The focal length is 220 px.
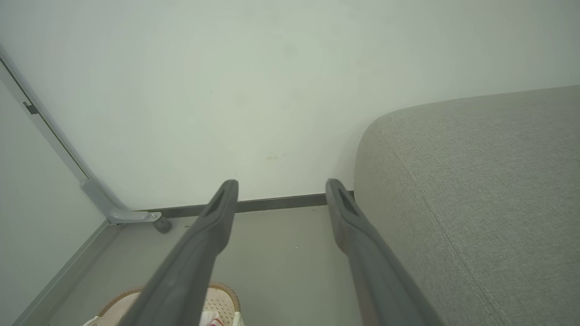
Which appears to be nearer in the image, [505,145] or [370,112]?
[505,145]

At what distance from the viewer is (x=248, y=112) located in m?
0.569

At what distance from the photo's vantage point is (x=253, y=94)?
0.541m

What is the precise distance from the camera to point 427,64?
47.2 centimetres

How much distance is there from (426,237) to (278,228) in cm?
50.2

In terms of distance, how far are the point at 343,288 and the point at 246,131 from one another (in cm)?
47.0

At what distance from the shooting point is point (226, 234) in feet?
0.295

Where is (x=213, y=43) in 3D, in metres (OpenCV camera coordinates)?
(-0.171, -0.303, 0.478)

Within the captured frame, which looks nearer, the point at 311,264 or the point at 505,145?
the point at 505,145

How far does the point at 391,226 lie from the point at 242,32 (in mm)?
482

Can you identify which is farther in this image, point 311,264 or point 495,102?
point 311,264

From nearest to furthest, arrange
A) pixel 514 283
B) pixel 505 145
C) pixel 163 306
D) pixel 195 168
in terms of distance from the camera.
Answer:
pixel 163 306 → pixel 514 283 → pixel 505 145 → pixel 195 168

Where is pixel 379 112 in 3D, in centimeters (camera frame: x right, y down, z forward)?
(22.0, -16.9, 54.4)

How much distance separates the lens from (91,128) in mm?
620

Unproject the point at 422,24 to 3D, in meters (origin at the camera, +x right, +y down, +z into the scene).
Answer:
(0.267, -0.315, 0.429)

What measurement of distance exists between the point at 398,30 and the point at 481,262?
0.457m

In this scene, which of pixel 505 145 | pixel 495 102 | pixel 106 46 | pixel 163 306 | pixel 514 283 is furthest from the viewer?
pixel 106 46

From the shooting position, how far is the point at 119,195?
2.536ft

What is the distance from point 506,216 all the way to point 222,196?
0.883 ft

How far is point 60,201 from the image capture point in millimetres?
622

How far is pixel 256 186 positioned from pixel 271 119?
0.235 meters

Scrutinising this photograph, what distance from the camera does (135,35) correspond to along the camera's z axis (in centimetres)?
47.4

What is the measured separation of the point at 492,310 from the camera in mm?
169
